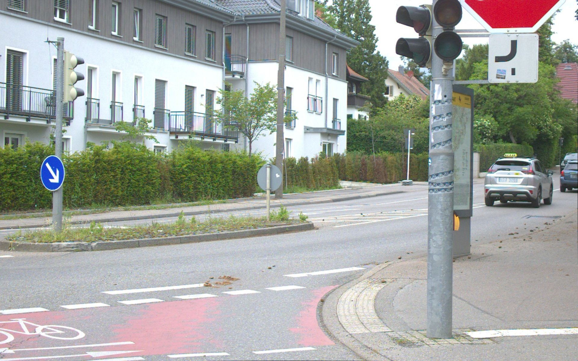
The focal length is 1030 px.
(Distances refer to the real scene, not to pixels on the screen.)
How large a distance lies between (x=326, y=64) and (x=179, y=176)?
30722mm

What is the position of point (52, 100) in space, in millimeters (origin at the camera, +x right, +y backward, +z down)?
(-9092, -39960, -2953)

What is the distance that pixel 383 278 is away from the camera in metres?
13.6

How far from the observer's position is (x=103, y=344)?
861cm

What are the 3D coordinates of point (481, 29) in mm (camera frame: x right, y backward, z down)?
(1737, -9235, -1308)

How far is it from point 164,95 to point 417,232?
90.3ft

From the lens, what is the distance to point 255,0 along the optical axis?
2402 inches

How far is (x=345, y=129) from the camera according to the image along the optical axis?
209ft

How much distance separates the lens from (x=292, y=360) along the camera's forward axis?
8.12 m

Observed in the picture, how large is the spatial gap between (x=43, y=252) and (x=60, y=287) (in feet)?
14.8

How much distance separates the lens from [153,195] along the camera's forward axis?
3446 centimetres

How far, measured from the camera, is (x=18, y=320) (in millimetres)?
9820

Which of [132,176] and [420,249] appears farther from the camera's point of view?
[132,176]

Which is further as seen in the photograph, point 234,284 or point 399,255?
point 399,255

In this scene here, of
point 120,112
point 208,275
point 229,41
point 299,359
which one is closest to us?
point 299,359

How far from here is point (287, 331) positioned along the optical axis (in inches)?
375

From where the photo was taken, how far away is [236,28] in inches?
2369

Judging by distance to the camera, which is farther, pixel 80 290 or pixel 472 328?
pixel 80 290

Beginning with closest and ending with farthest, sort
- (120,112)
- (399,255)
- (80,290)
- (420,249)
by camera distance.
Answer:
(80,290), (399,255), (420,249), (120,112)

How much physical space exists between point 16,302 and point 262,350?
352cm

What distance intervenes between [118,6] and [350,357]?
124ft

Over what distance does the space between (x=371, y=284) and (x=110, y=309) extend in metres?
3.72

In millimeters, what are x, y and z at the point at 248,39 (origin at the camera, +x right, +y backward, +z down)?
(-2227, -59931, -7952)
